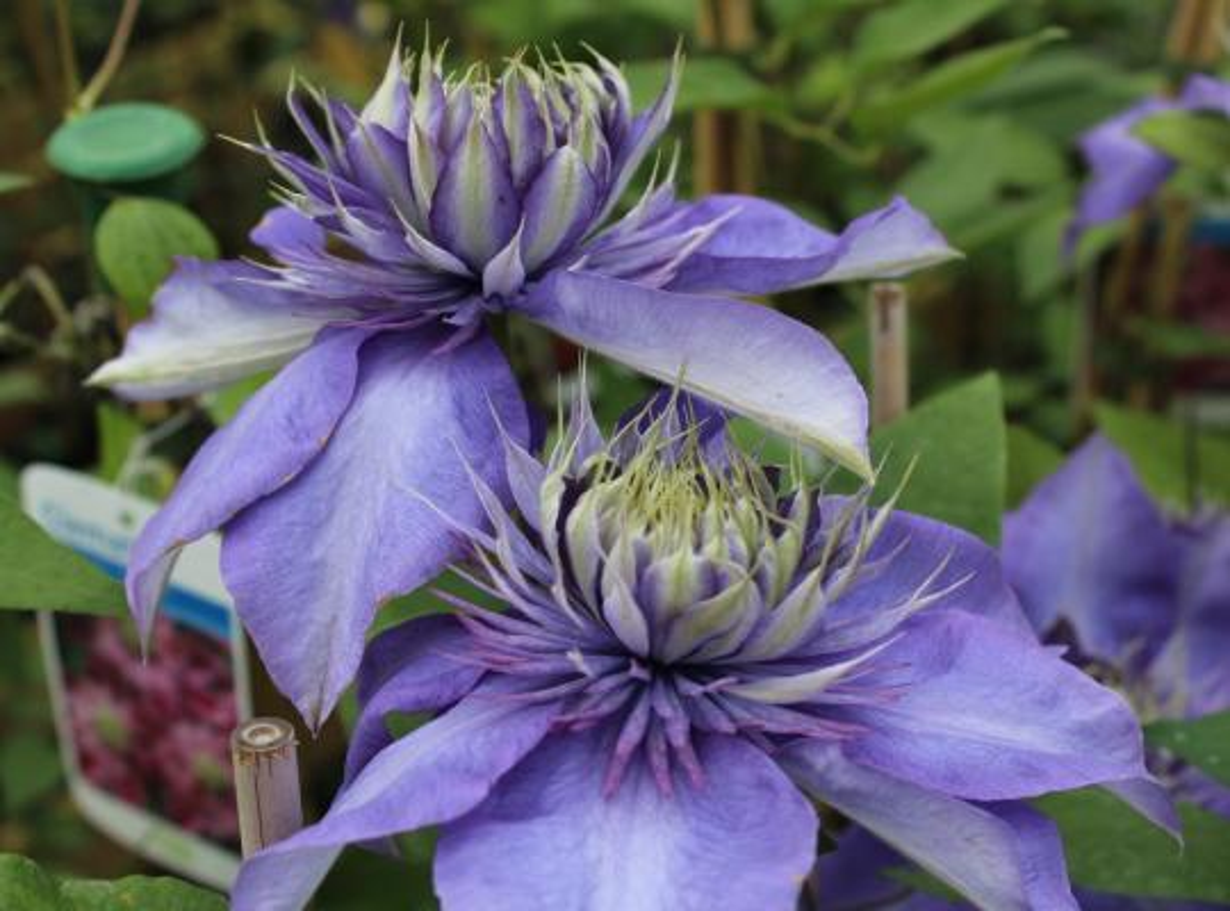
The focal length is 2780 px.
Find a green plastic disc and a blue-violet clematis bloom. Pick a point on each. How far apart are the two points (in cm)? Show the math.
Green plastic disc: at (124, 144), depth ≈ 50.1 cm
Blue-violet clematis bloom: at (429, 351), depth ≈ 40.2 cm
Difference across the image ≈ 7.4 cm
Depth difference = 50.1 - 40.2 = 9.9 cm
Straight-line distance = √(difference across the image² + depth difference²) = √(7.4² + 9.9²) = 12.4 cm
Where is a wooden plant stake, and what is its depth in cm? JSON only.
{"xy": [889, 351], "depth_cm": 47.2}
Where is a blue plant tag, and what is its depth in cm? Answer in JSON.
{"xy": [153, 698], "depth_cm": 51.8}
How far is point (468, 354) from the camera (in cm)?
40.0
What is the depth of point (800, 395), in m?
0.378
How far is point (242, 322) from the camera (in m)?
0.418
